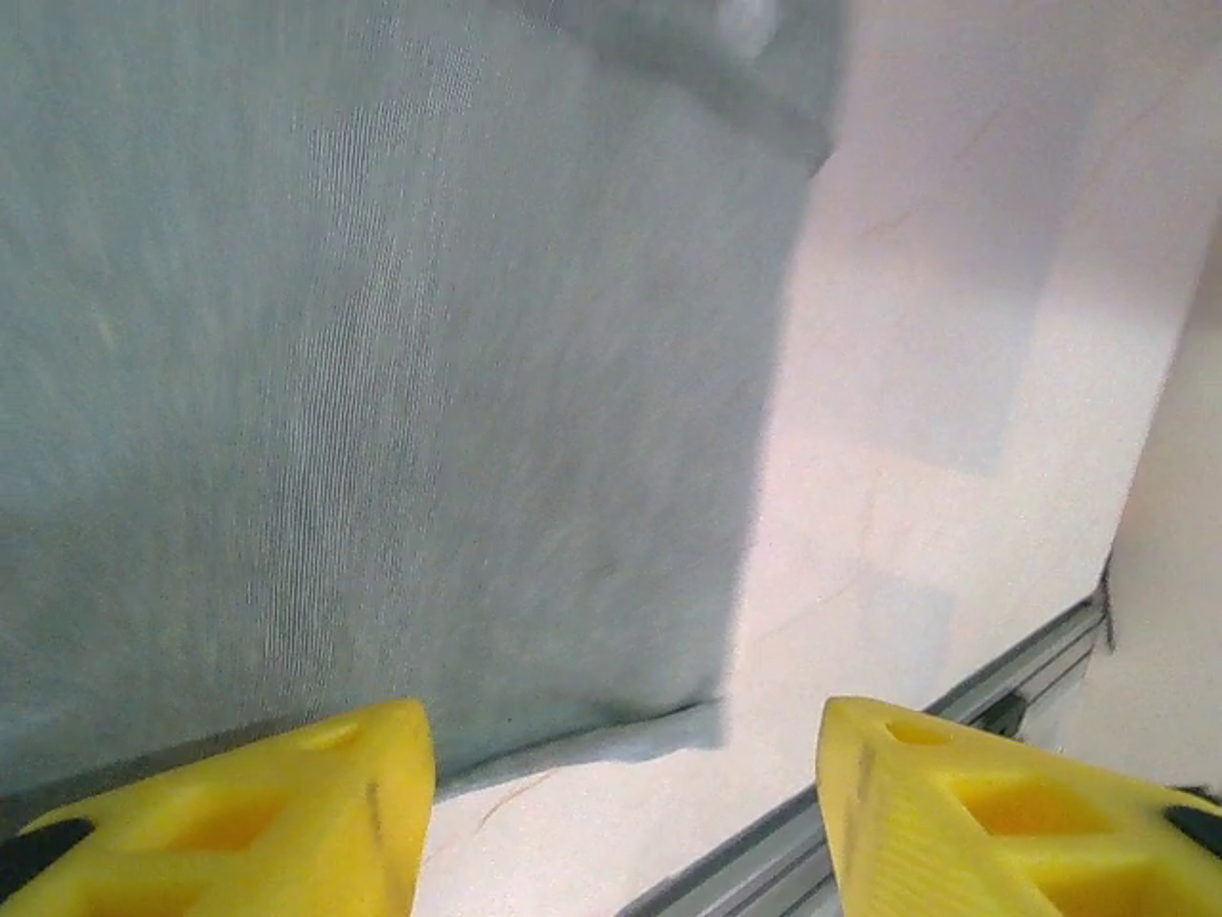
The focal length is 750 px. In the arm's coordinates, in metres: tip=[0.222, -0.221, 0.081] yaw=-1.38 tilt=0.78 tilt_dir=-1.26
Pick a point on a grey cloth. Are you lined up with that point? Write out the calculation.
Grey cloth: pixel (388, 295)
Going straight down, the gripper lands at: (386, 569)
Error right in the picture ≈ 0.005 m
Error up in the picture ≈ 0.049 m
Picture right, in the arm's axes = (cos(yaw), sin(yaw)) = (cos(-1.38), sin(-1.38)) = (0.190, -0.982)
Picture up, in the arm's axes = (-sin(yaw), cos(yaw)) = (0.982, 0.190)
Move = error right × picture right + error up × picture up = 0.005 × (0.190, -0.982) + 0.049 × (0.982, 0.190) = (0.049, 0.004) m
New position = tip + move = (0.222, -0.221) + (0.049, 0.004) = (0.271, -0.217) m
Length of the move = √(0.049² + 0.004²) = 0.049 m
Lined up (within 0.02 m)? 0.049 ≥ 0.02, so no
